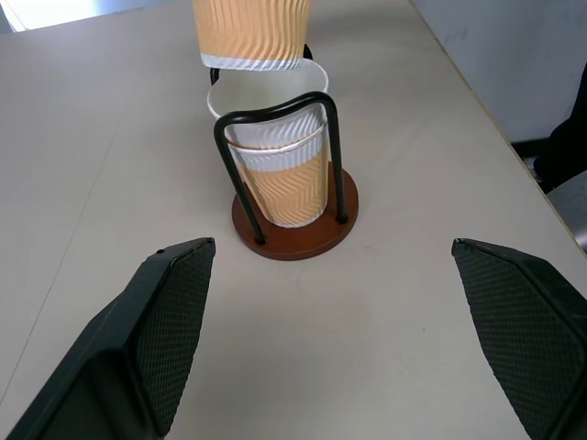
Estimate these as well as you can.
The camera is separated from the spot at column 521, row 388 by 2.9 inches.
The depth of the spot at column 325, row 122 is 8.3 inches.
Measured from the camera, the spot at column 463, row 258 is 4.0 inches away.
